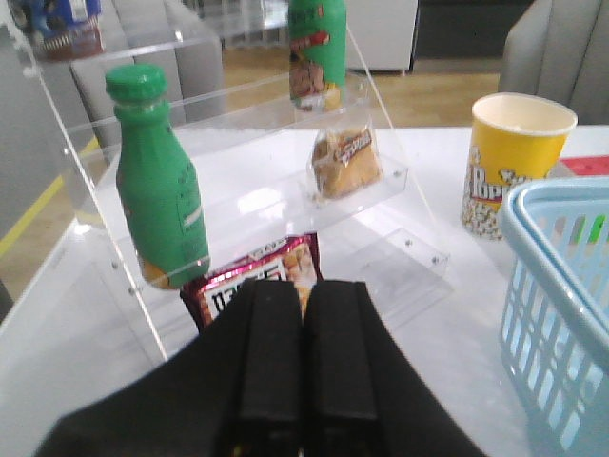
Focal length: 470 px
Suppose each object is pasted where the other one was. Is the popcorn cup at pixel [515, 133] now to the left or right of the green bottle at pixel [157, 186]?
Left
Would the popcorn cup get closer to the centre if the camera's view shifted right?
Yes
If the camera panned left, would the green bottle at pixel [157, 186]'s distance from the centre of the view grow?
No
